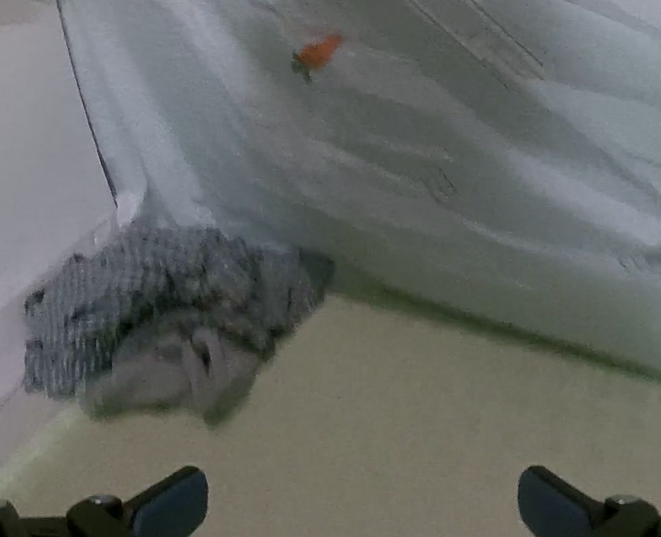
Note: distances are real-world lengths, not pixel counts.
Input: What's the length of the vector from pixel (x=286, y=468) to pixel (x=5, y=511)? Use a full sentence.
Output: The real-world distance between pixel (x=286, y=468) and pixel (x=5, y=511) is approximately 33.0 cm.
Input: What's the length of the vector from pixel (x=484, y=52) to pixel (x=9, y=476)? Use a full sentence.
Output: The real-world distance between pixel (x=484, y=52) and pixel (x=9, y=476) is approximately 57.1 cm.
Input: What's the length of the vector from pixel (x=214, y=209) to pixel (x=48, y=282)? Use a full sentence.
Output: The real-world distance between pixel (x=214, y=209) and pixel (x=48, y=282) is approximately 27.1 cm.
Input: Depth of pixel (x=286, y=468) from the viewer? Use a full sentence.
Output: From the viewpoint of this photo, pixel (x=286, y=468) is 38.0 cm away.
Input: farther from camera: pixel (x=484, y=52) or pixel (x=48, y=282)? Use a full sentence.
Output: Comparing how far pixel (x=484, y=52) and pixel (x=48, y=282) are from the camera, the farther is pixel (x=48, y=282).
